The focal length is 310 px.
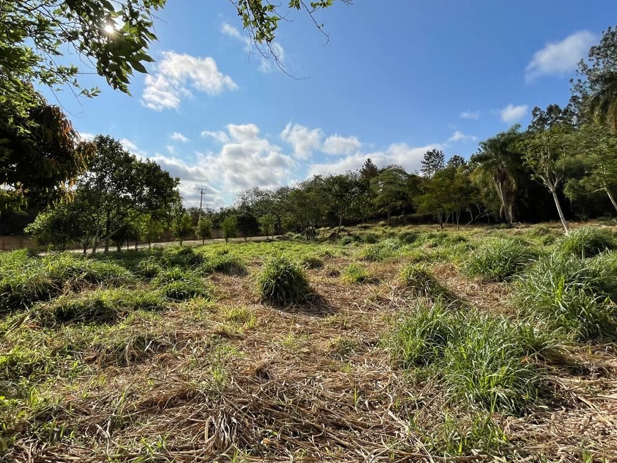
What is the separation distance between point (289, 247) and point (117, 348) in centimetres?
1172

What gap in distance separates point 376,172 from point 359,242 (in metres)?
35.7

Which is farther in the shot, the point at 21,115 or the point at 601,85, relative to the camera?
the point at 601,85

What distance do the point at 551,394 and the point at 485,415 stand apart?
1.86ft

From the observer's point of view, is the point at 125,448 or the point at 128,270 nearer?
the point at 125,448

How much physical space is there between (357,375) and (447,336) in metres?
0.86

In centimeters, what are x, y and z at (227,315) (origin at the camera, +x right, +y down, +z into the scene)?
(-98, 98, 362)

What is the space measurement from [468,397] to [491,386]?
15 cm

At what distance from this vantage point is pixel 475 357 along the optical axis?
223 cm

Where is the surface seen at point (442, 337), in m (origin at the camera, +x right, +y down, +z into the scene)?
(1.10, 0.87, 2.69)

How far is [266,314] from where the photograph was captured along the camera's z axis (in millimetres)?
3839

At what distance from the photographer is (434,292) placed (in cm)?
428

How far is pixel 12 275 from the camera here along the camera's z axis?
378cm

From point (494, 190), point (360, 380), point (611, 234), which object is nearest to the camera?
point (360, 380)

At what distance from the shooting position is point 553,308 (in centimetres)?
305

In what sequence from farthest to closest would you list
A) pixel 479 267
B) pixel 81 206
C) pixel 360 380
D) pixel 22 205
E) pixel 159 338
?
pixel 81 206 → pixel 479 267 → pixel 22 205 → pixel 159 338 → pixel 360 380

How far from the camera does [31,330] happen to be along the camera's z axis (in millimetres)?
2796

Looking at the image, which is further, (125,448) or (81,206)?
(81,206)

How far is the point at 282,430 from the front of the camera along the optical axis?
172 centimetres

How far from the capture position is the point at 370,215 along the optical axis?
34801 millimetres

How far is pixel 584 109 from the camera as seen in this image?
68.7 feet

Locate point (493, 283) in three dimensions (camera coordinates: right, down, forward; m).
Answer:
(2.66, 0.74, 4.75)

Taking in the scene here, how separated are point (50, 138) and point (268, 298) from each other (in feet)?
10.6
